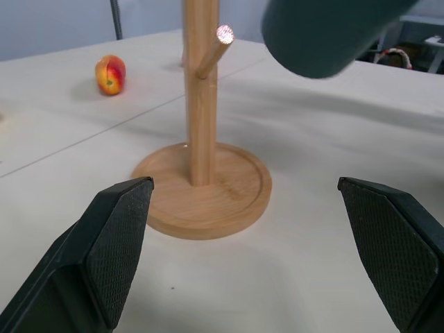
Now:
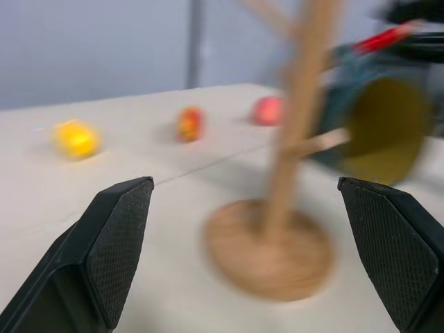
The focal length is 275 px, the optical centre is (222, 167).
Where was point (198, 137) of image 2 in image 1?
[124, 89]
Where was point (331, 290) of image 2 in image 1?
[268, 215]
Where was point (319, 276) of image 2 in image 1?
[255, 203]
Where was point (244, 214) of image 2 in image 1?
[175, 156]
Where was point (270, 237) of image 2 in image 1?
[203, 174]
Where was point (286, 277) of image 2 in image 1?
[222, 210]
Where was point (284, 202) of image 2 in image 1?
[208, 133]
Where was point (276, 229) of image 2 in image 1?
[207, 165]
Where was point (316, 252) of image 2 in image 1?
[252, 182]
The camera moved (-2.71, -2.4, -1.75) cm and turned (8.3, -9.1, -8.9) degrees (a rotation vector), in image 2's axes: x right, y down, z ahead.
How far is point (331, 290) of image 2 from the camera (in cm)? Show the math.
In image 1: (268, 215)
Lens distortion: small
Corrected for the turn = (268, 215) rotated by (-8.3, 9.1, 8.9) degrees = (305, 271)
Parallax in x = 305 - 331 = -26 px
Pixels from centre = 305 - 222 = 83 px
Depth = (focal length * move right - pixels from centre * move ahead) / parallax = (275 * (-2.71) - 83 * (-1.75)) / (-26) = (-745.25 - (-145.25)) / (-26) = -600 / (-26) = 23.1 cm
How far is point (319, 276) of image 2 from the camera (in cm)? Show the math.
In image 1: (255, 203)
Lens distortion: small
Corrected for the turn = (255, 203) rotated by (-8.3, 9.1, 8.9) degrees = (293, 255)
Parallax in x = 293 - 319 = -26 px
Pixels from centre = 293 - 222 = 71 px
Depth = (focal length * move right - pixels from centre * move ahead) / parallax = (275 * (-2.71) - 71 * (-1.75)) / (-26) = (-745.25 - (-124.25)) / (-26) = -621 / (-26) = 23.9 cm
